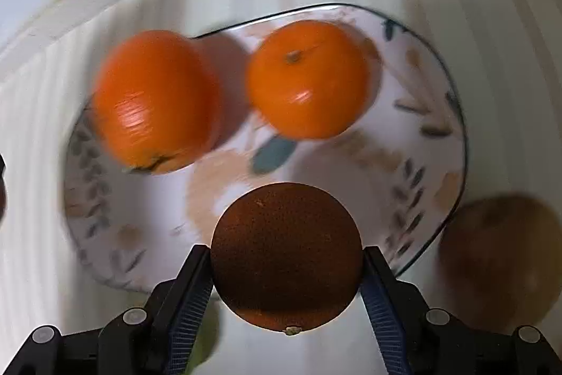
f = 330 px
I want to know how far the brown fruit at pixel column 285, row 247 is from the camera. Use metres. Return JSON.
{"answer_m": 0.090}
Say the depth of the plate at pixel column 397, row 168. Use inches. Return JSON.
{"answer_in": 6.3}
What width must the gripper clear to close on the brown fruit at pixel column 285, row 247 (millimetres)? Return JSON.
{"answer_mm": 47}
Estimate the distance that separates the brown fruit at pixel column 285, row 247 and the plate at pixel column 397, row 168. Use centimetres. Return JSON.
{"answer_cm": 9.3}
